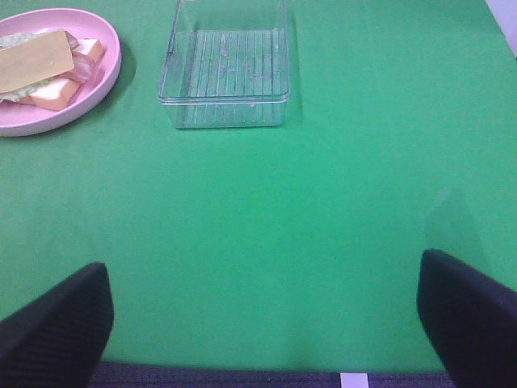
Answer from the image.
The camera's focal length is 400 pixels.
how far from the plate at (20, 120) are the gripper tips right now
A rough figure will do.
about 0.43 meters

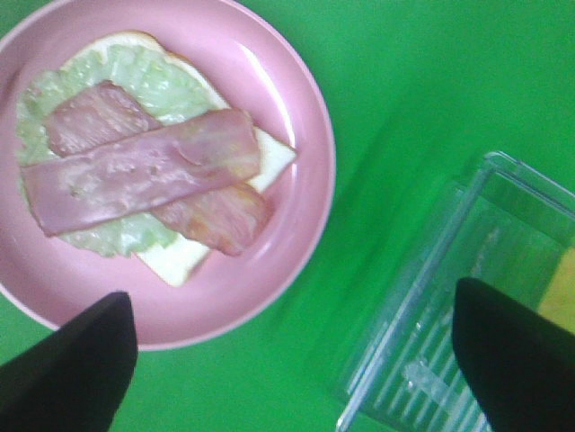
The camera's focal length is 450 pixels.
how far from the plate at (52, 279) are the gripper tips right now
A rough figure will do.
about 0.20 meters

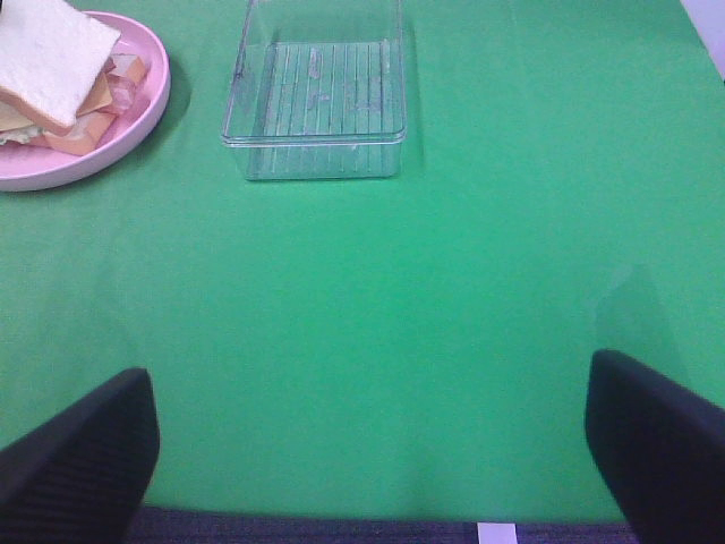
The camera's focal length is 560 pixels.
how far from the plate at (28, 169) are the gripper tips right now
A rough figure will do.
about 0.43 meters

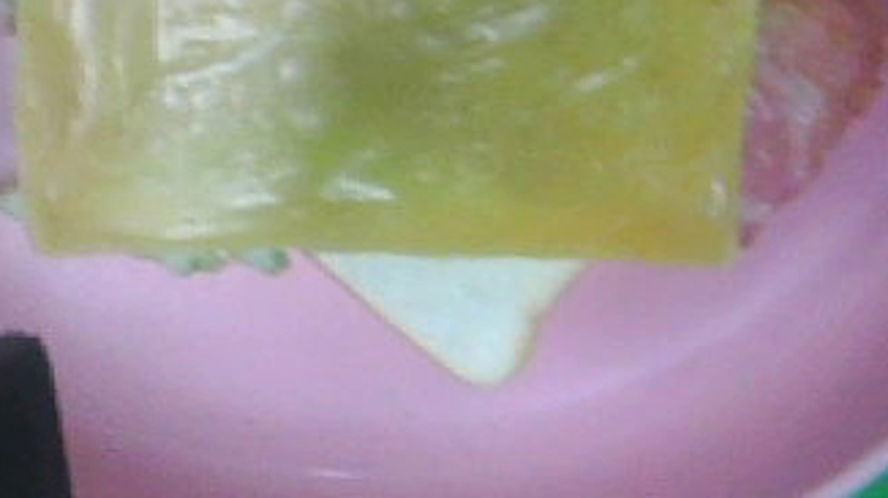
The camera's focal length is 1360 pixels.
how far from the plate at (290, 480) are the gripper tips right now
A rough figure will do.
about 0.09 meters

